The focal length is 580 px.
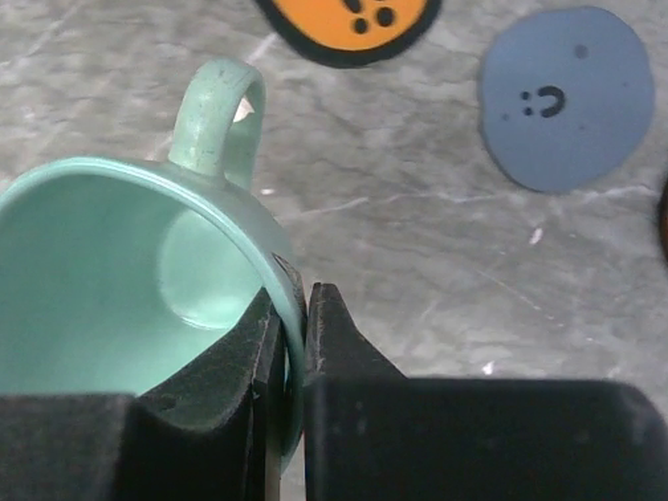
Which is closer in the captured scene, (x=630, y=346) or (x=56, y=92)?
(x=56, y=92)

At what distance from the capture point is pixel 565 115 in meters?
0.270

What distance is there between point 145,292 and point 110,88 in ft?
0.431

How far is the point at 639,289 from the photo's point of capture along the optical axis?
280 mm

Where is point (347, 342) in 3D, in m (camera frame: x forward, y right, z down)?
(0.099, 0.002, 0.016)

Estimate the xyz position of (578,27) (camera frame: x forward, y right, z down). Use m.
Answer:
(0.267, 0.116, -0.106)

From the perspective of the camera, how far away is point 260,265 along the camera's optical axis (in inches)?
4.54

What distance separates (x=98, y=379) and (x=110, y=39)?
6.70 inches

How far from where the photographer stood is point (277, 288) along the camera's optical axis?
115mm

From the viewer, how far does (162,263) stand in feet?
0.582

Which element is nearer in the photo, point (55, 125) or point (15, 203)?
point (15, 203)

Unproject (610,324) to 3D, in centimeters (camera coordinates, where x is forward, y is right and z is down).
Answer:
(28.0, 13.3, 3.5)

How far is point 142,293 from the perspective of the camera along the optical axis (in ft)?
0.577

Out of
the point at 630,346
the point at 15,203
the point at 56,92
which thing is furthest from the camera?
the point at 630,346

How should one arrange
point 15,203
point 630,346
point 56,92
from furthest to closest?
point 630,346 > point 56,92 > point 15,203

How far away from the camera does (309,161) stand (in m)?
0.268

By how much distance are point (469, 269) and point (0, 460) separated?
0.257m

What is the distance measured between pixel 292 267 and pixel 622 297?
211 millimetres

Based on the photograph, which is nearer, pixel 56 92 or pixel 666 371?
pixel 56 92

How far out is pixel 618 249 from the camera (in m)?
0.278

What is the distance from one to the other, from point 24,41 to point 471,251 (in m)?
0.231

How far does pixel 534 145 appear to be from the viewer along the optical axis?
0.885 feet
